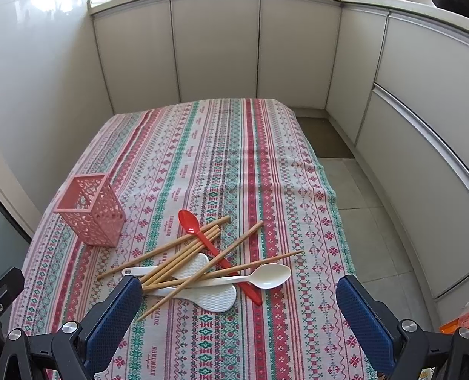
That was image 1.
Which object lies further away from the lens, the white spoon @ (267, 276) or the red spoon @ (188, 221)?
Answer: the red spoon
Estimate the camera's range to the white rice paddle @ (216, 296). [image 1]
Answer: 28 cm
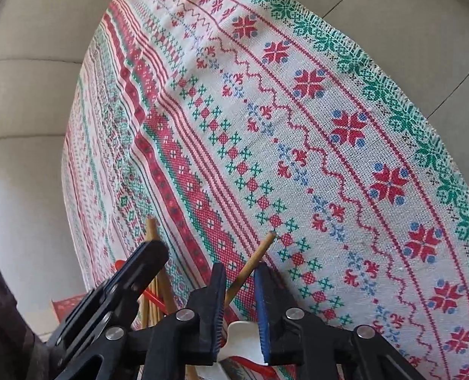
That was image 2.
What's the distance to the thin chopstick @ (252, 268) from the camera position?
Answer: 11 cm
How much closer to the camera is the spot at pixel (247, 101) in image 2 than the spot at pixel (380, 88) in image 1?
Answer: 55 cm
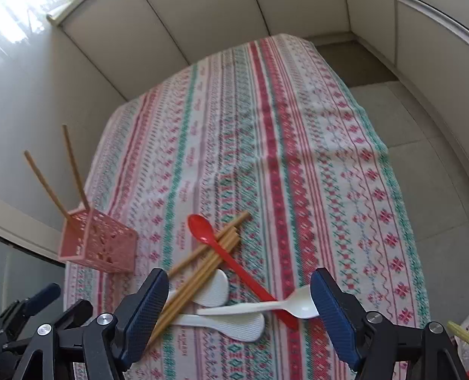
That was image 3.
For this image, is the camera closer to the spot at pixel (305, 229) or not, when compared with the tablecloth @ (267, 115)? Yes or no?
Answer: yes
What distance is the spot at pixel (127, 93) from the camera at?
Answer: 106 cm
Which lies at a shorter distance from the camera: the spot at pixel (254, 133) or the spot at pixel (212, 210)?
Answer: the spot at pixel (212, 210)
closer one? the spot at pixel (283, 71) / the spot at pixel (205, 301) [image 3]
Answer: the spot at pixel (205, 301)
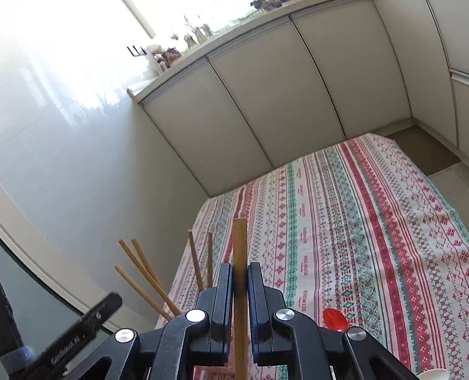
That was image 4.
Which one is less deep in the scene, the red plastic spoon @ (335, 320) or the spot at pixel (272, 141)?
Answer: the red plastic spoon @ (335, 320)
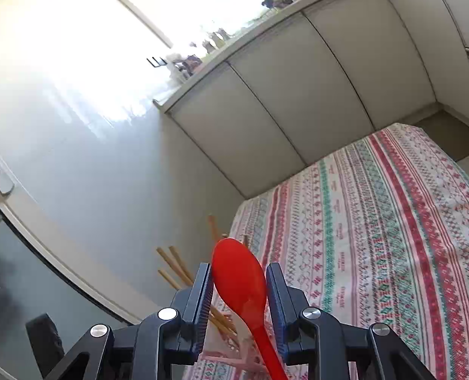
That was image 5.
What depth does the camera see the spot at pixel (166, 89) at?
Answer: 119 cm
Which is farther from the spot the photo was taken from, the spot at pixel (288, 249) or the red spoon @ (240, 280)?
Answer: the spot at pixel (288, 249)
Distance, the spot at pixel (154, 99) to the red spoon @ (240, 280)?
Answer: 115 cm
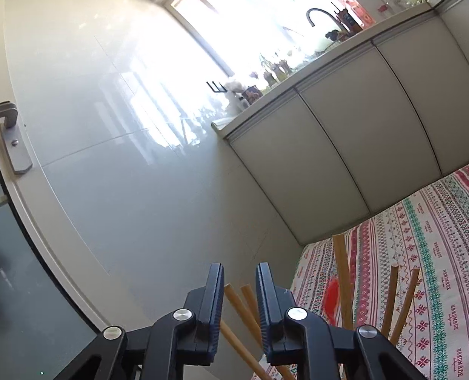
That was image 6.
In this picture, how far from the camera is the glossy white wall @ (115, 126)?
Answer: 63 cm
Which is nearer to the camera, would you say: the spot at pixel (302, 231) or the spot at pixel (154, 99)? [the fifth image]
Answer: the spot at pixel (302, 231)
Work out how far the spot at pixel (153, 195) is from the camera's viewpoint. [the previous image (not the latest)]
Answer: 81 cm
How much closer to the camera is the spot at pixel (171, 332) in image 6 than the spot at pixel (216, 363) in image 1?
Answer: 16 cm
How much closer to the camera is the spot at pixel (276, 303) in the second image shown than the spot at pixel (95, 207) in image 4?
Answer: 56 cm
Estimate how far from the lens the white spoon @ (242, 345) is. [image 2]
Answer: 12 cm
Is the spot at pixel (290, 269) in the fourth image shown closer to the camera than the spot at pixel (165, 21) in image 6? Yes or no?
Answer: yes
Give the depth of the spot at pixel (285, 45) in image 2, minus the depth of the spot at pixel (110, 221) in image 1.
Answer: -22 cm
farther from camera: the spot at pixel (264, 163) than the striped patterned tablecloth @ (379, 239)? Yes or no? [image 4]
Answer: yes
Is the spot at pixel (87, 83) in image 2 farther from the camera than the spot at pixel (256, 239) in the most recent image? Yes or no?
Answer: no
